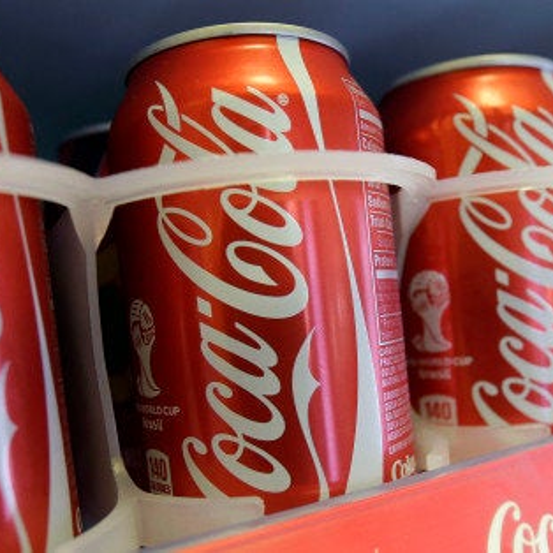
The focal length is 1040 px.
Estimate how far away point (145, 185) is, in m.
0.265
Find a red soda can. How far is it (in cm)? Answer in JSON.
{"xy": [259, 277], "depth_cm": 25.9}
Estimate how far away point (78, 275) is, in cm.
27.3
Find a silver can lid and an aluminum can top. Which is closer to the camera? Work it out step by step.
Silver can lid: at (238, 34), depth ~ 27.9 cm
Aluminum can top: at (481, 64), depth ~ 32.9 cm
Comparison: 27.9 < 32.9
Answer: silver can lid
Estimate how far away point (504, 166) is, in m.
0.320
